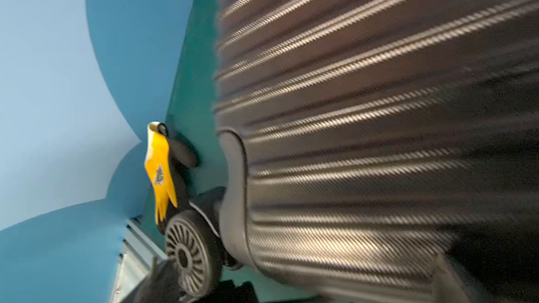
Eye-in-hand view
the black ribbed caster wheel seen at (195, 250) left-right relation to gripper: left
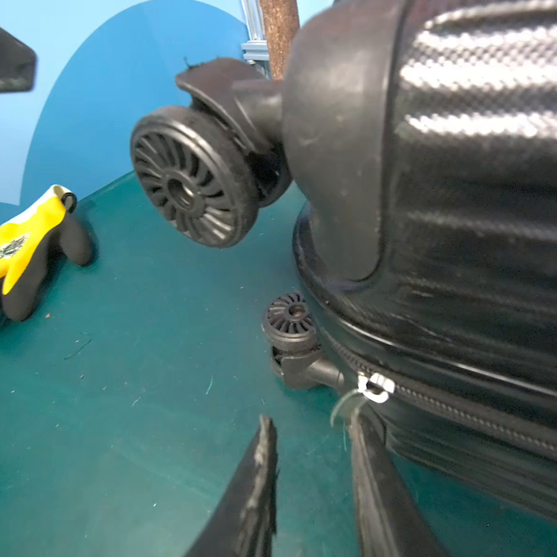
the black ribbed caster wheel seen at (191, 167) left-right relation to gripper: left
